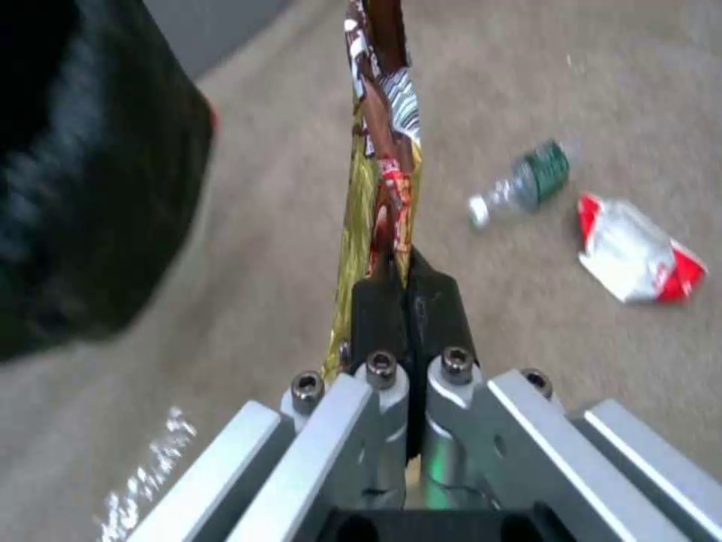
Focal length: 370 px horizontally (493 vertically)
Which would the camera see as farther away: the point at (x=249, y=191) or the point at (x=593, y=309)? Answer: point at (x=249, y=191)
Which would the camera see as farther away: the point at (x=656, y=336) or the point at (x=517, y=126)? Answer: point at (x=517, y=126)
Which would the camera see as farther away: the point at (x=145, y=331) or the point at (x=494, y=114)? Answer: point at (x=494, y=114)
What depth does the camera see the point at (x=157, y=473) at? [cm] Answer: 45.2
How far are the point at (x=157, y=473) and the point at (x=145, y=331) from each other? [cm] Answer: 16.7
The point at (x=494, y=114) is how far from the point at (x=249, y=191)? [cm] Answer: 45.8
